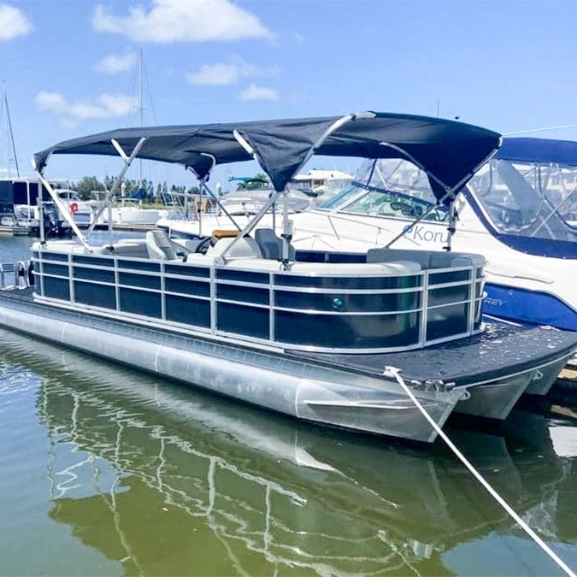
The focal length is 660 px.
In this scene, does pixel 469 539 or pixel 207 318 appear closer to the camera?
pixel 469 539

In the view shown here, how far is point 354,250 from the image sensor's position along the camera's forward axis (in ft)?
38.2

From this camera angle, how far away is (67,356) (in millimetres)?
9500

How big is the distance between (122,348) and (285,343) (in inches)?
107

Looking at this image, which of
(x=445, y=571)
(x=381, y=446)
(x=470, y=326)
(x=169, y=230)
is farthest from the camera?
(x=169, y=230)

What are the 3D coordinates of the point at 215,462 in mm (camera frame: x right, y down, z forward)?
(-659, 1575, 5973)

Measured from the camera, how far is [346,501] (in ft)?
17.2

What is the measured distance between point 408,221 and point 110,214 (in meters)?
4.96

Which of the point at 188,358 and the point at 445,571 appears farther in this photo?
the point at 188,358

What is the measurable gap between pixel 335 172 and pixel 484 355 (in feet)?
86.2

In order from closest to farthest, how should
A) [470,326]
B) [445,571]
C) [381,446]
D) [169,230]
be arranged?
[445,571] < [381,446] < [470,326] < [169,230]

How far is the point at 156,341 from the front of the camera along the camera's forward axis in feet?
26.8

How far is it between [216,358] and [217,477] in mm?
1895

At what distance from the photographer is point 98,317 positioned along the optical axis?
30.1ft

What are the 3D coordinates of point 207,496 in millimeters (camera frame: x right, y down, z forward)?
(-654, 1672, 5297)

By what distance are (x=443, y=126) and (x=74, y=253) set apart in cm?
554

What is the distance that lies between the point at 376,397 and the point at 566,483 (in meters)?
1.78

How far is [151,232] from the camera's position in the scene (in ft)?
27.4

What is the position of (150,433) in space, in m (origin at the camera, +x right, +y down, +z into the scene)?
(-1.39, 1.47, 6.64)

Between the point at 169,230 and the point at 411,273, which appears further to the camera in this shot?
the point at 169,230

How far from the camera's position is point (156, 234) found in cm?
840

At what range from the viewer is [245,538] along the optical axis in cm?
466

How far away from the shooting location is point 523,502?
209 inches
